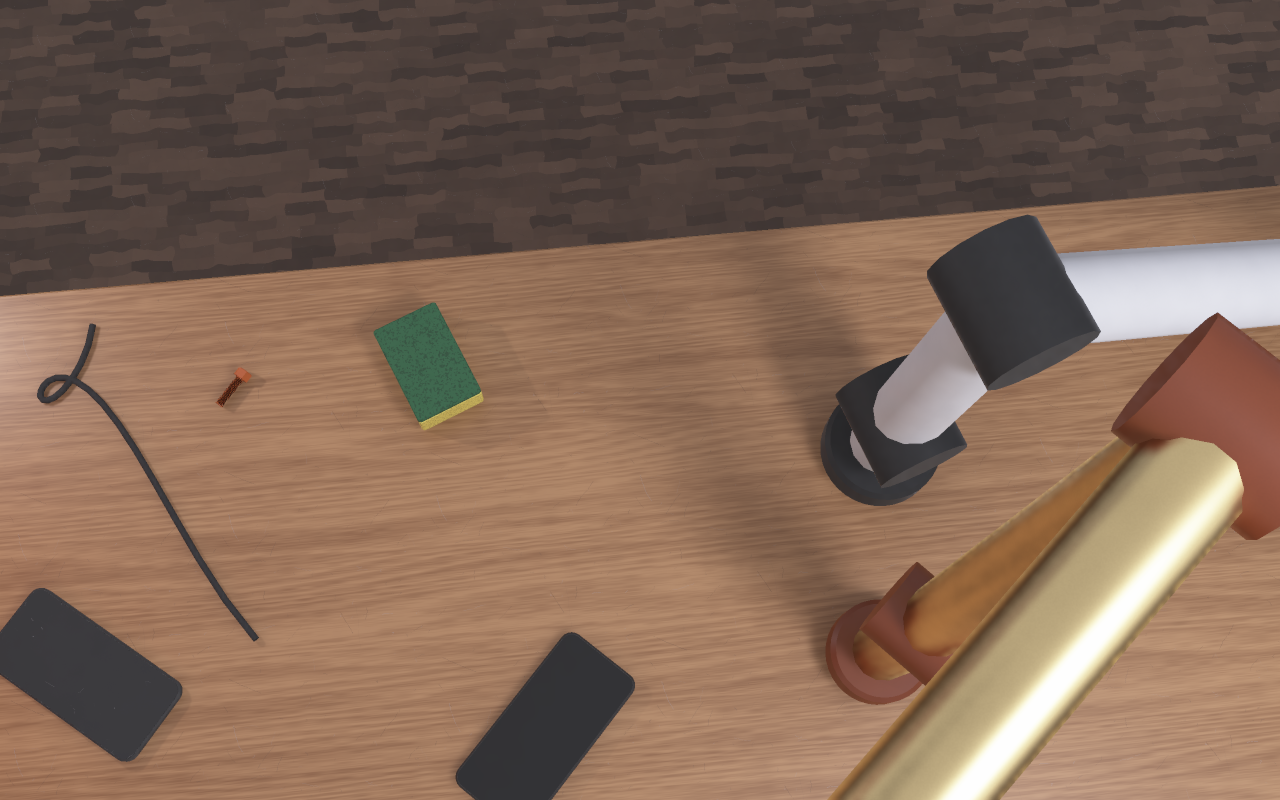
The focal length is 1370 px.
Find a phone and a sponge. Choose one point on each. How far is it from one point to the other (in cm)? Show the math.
Phone: pixel (547, 725), depth ≈ 112.6 cm
Sponge: pixel (429, 366), depth ≈ 118.0 cm
Difference in the image plane ≈ 31.5 cm
Depth difference = 118.0 − 112.6 = 5.4 cm
Distance = √(difference in the image plane² + depth difference²) = √(31.5² + 5.4²) = 32.0 cm
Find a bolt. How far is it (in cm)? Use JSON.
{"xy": [234, 385], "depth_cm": 119.8}
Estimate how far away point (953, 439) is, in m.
1.070
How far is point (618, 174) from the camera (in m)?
2.196
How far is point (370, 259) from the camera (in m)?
2.147
